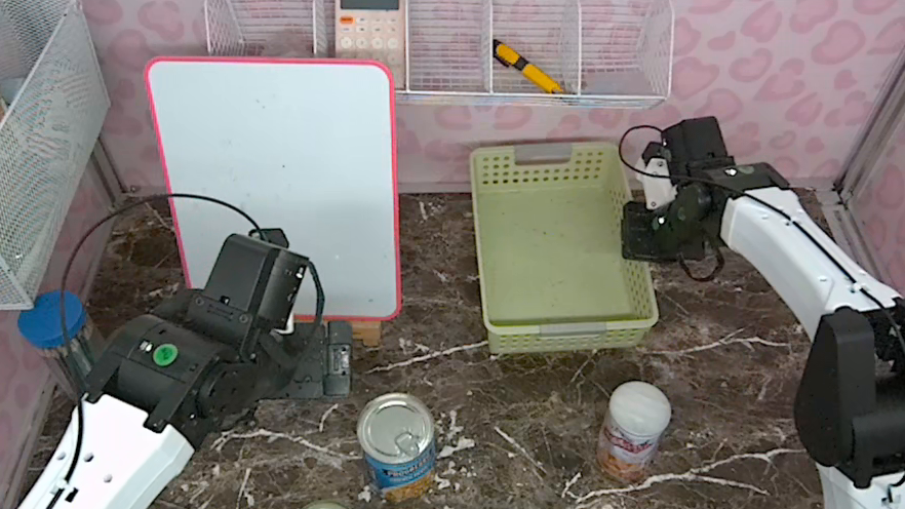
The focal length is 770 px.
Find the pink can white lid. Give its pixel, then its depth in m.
(639, 410), 0.849 m
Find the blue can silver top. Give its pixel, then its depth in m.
(400, 464), 0.826 m
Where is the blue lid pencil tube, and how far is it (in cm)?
(46, 324), 83.2 cm
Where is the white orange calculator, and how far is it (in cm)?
(369, 18), 96.5 cm
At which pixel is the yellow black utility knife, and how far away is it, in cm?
(511, 56), 100.4 cm
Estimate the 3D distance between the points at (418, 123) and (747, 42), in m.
0.49
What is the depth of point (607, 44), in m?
1.06
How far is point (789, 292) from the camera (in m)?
0.66
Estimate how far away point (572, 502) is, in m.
0.90
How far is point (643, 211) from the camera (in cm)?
92.0
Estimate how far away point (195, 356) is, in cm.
48.2
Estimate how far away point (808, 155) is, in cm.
123.0
